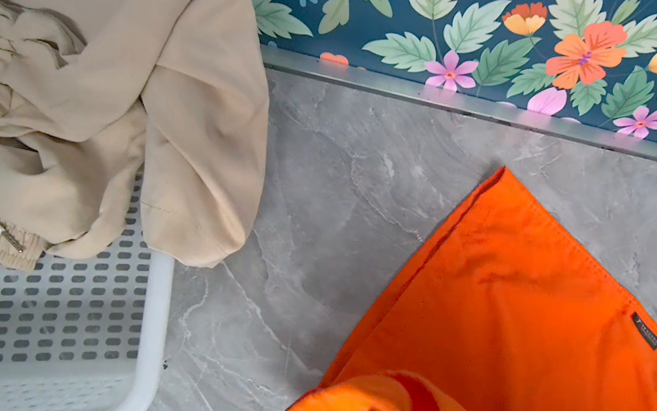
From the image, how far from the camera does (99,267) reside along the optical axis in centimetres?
35.9

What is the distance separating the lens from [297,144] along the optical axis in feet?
1.358

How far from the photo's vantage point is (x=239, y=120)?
0.317 meters

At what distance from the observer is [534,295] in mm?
365

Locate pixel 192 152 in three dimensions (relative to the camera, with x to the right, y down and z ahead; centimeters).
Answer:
(-8.7, -3.1, 28.4)

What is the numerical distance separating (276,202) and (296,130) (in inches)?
2.97

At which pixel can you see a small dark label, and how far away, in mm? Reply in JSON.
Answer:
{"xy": [645, 331], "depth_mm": 355}

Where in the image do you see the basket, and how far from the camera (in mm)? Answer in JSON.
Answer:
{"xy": [35, 376], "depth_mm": 329}

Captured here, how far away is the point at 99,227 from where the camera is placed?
0.316 meters

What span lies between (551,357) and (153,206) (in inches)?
14.20

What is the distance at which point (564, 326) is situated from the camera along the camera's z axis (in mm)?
355

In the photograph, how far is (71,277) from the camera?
35.6 centimetres

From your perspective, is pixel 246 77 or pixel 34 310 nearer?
pixel 246 77

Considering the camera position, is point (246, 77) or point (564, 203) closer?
point (246, 77)

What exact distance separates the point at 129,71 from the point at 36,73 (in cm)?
8.4

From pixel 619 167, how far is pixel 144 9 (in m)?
0.482

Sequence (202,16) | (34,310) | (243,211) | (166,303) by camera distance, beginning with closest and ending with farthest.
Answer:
(166,303) < (202,16) < (243,211) < (34,310)

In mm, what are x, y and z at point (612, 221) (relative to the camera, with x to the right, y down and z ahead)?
(322, 16, 399)

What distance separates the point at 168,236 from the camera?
0.874 ft

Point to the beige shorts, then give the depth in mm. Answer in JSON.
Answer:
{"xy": [96, 71], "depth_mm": 278}
